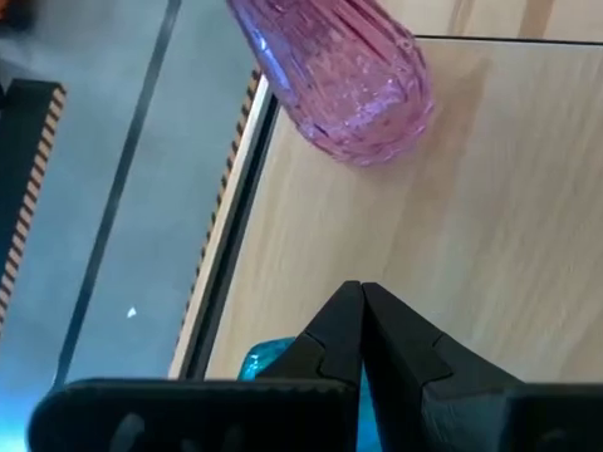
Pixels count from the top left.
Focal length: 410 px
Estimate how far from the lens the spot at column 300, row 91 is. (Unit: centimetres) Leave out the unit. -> 15.9
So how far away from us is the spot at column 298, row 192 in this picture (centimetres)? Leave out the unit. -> 22.9
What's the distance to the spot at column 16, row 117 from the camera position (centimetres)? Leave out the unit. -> 210.1
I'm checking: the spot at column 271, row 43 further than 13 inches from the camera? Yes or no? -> no
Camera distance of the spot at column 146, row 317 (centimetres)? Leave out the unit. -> 152.0
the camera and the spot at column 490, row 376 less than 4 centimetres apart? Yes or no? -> no
